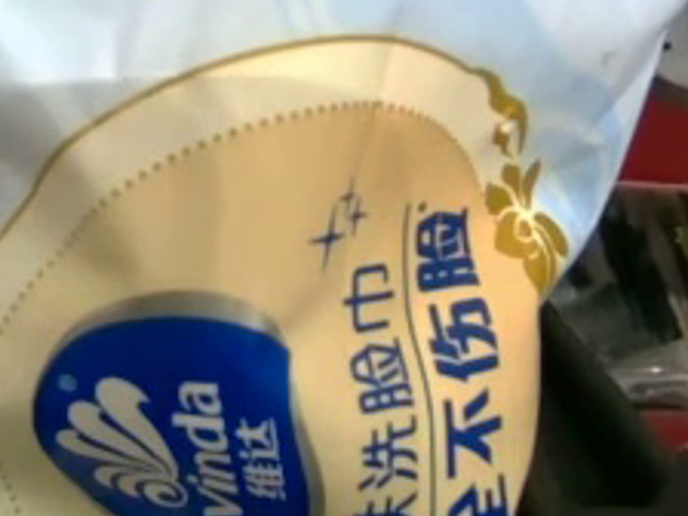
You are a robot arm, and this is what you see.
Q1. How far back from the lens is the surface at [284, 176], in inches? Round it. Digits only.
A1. 3

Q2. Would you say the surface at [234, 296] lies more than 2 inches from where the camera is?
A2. Yep.

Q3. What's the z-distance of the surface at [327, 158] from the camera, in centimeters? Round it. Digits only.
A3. 7

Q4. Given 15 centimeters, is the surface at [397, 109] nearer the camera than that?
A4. Yep.

